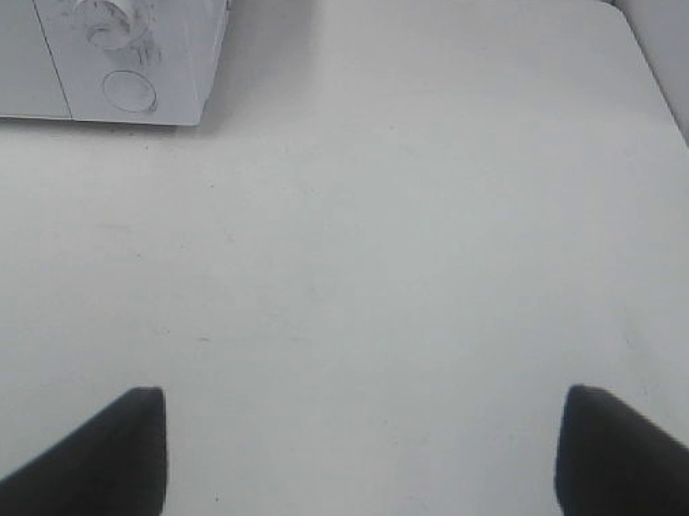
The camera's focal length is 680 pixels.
Q: Should a stitched panorama frame go on the left or right edge to reveal more space on the side of the gripper opposite the power knob?
A: Right.
Q: If you ran np.flipud on the photo, which side would the round button at (128, 88) appear on, left or right?
A: Left.
Q: Which side of the frame, right or left, holds the round button at (128, 88)?
A: Left.
